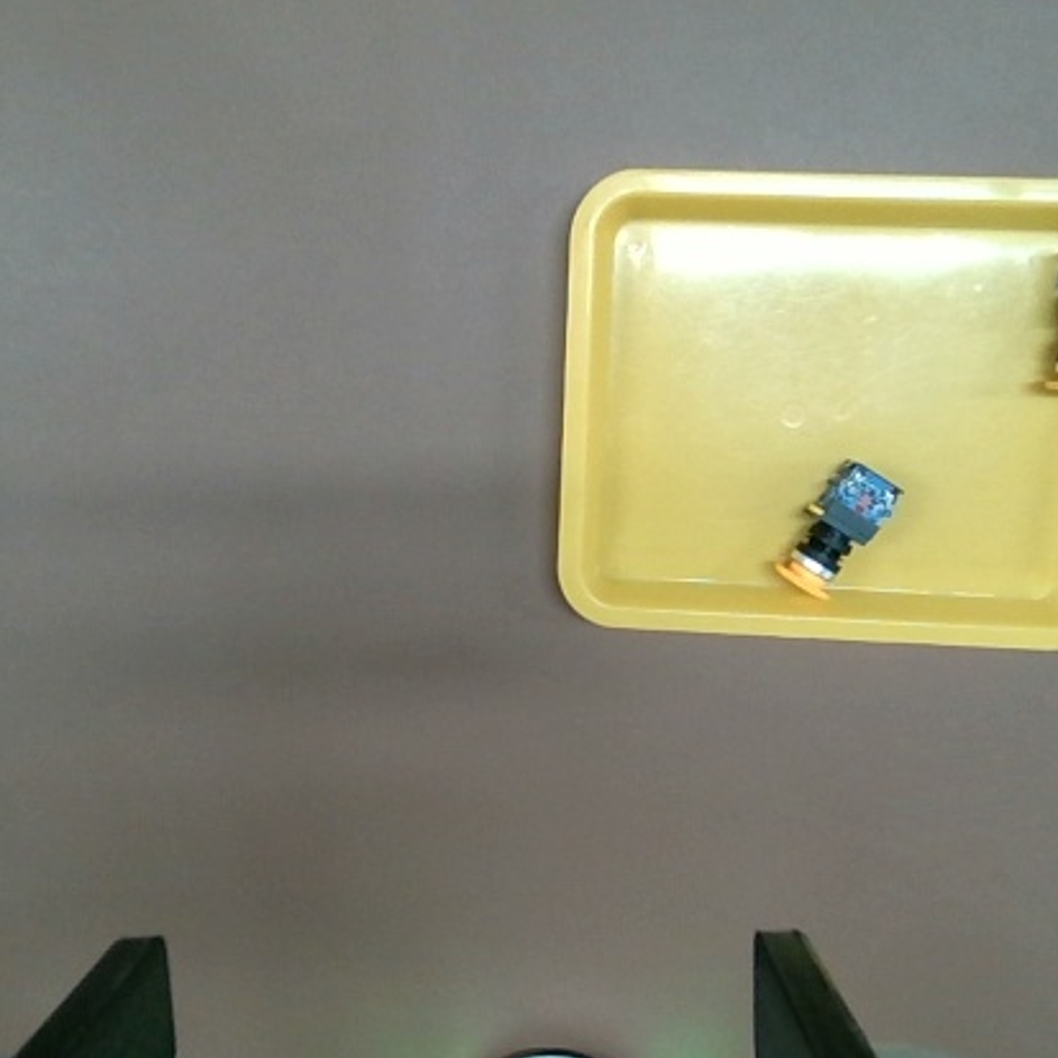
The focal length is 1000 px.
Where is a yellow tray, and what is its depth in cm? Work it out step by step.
Pixel: (774, 329)
Edges: (860, 638), (881, 177)
Apparent size = √((881 - 860)² + (638 - 177)²) = 461 px
Actual size ≈ 26.2 cm
Depth = focal length × actual size / apparent size = 1000 × 26.2 / 461 = 56.8 cm
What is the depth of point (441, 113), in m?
0.564
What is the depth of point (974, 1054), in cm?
69.7
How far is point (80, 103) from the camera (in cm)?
57.9
